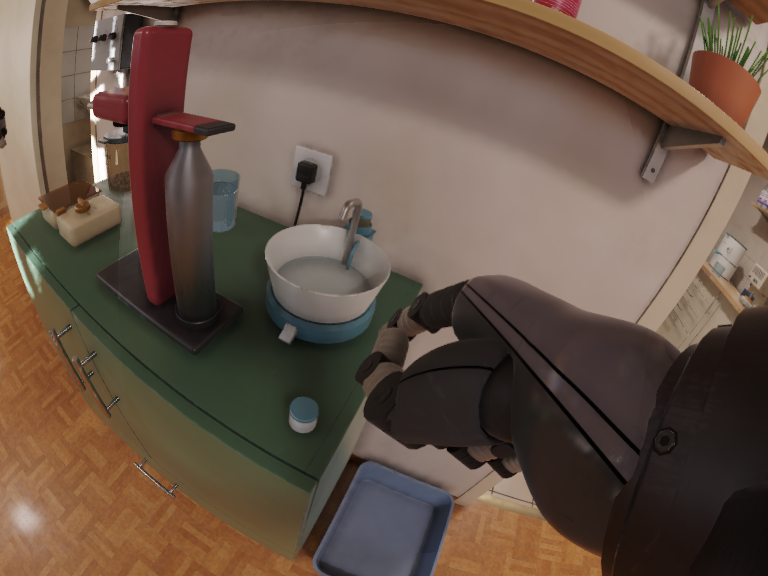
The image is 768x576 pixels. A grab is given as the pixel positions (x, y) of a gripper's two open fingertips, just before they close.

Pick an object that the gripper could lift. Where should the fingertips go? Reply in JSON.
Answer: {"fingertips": [[280, 415], [325, 423]]}

